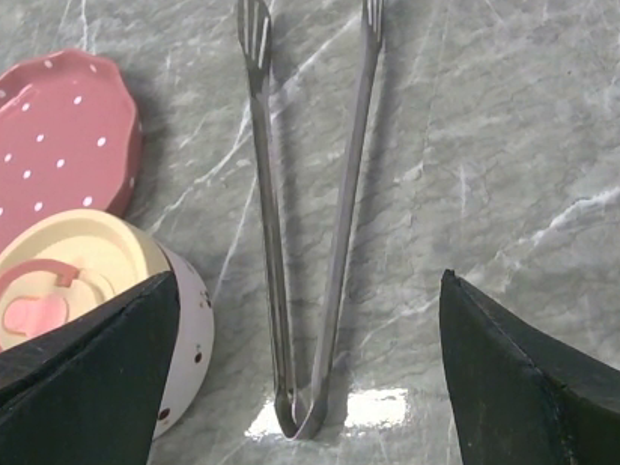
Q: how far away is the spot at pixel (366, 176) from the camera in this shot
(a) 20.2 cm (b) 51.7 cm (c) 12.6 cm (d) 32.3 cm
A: d
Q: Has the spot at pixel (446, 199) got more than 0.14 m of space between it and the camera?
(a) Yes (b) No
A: a
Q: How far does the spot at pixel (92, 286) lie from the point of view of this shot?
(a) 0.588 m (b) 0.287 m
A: b
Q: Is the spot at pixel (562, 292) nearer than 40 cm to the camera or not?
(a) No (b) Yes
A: b
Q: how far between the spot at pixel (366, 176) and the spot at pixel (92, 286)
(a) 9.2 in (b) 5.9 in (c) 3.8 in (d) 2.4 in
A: b
